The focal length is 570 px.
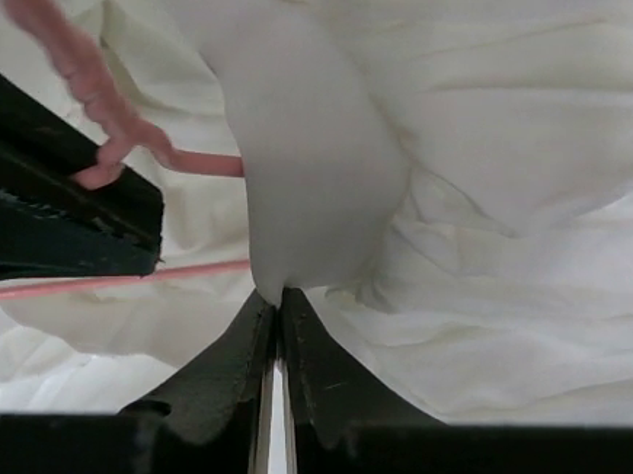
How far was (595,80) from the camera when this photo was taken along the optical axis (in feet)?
0.671

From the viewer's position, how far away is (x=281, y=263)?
0.168m

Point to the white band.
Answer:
(307,149)

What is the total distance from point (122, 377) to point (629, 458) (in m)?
0.265

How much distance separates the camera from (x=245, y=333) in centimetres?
11.8

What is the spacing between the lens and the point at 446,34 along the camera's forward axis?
206mm

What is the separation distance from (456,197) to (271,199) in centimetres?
7.9

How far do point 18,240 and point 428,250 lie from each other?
0.153 metres

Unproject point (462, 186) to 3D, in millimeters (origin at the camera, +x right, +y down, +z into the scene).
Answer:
(53, -18, 216)

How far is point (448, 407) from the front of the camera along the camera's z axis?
0.805ft

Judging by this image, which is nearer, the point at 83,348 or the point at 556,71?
the point at 556,71

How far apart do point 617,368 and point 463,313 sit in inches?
2.75

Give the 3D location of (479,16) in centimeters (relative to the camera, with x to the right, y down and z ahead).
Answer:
(5.5, -7.5, 20.3)

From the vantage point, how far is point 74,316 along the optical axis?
26.9 cm

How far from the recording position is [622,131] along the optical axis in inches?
8.21

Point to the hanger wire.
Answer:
(24, 288)

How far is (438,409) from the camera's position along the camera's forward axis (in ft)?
0.806

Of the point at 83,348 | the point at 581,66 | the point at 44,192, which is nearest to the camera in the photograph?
the point at 44,192

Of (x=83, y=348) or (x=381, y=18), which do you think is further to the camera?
(x=83, y=348)
